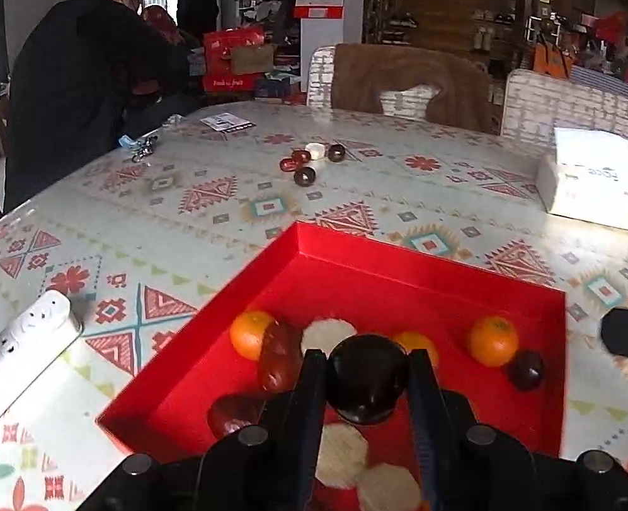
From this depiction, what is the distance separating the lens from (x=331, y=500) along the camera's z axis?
0.569 feet

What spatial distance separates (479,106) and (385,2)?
308.4 centimetres

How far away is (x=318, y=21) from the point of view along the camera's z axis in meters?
2.300

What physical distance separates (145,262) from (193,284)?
69mm

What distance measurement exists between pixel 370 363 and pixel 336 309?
0.182 m

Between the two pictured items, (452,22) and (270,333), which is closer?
(270,333)

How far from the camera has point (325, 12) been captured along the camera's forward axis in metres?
2.245

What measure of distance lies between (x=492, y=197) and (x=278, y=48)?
103.70 inches

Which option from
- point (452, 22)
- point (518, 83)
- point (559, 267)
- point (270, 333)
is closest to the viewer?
point (270, 333)

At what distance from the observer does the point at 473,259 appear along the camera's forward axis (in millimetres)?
342

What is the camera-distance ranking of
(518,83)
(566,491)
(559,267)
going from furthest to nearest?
(518,83)
(559,267)
(566,491)

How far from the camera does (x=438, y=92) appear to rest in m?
0.847

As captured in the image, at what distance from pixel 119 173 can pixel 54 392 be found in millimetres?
413

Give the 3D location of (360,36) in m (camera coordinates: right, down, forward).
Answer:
(0.298, -1.613, 2.526)

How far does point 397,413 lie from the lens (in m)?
0.215

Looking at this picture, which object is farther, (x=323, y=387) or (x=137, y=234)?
(x=137, y=234)

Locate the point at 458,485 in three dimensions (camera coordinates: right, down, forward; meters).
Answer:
(0.028, 0.047, 0.065)

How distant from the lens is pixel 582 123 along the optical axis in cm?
74.3

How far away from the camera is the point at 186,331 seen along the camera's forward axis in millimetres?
240

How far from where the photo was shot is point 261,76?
2.526 meters

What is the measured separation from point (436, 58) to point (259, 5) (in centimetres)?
233.2

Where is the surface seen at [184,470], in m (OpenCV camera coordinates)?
(-0.030, 0.047, 0.073)

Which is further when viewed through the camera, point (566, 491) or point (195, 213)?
point (195, 213)
